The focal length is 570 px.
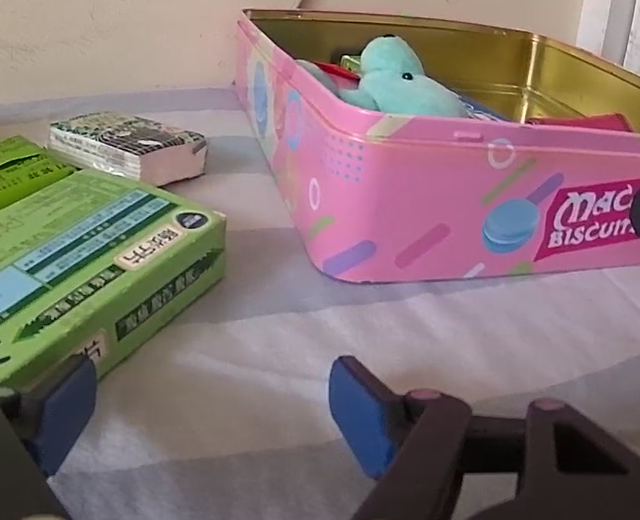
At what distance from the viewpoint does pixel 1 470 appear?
0.067 m

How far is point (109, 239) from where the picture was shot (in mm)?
190

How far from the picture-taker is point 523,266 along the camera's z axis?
0.823ft

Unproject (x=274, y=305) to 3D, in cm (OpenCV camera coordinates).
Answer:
(-1.7, 1.7, 21.6)

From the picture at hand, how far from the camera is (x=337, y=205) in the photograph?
221 mm

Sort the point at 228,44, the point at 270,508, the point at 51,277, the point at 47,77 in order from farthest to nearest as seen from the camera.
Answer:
1. the point at 228,44
2. the point at 47,77
3. the point at 51,277
4. the point at 270,508

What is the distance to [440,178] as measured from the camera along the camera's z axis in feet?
0.706

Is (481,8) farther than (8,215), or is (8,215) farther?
(481,8)

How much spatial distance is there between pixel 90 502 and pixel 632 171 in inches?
10.03

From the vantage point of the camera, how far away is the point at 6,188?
0.221 meters

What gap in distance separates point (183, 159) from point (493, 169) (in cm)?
15.5

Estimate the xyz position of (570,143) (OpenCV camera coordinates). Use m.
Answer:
(0.107, -0.046, 0.221)

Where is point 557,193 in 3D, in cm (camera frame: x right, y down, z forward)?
(10.4, -2.7, 23.3)

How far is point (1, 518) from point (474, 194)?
0.660 ft

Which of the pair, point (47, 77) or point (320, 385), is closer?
point (320, 385)

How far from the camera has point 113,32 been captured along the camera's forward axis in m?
0.415

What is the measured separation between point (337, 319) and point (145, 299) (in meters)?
0.072

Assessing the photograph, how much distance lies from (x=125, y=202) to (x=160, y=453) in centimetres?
10.4

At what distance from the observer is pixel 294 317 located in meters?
0.213

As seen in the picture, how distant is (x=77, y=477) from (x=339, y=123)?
0.151 meters

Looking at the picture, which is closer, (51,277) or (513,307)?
(51,277)

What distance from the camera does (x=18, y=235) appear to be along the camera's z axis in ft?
0.602

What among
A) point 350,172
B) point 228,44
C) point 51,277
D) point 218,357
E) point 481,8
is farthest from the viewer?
point 481,8
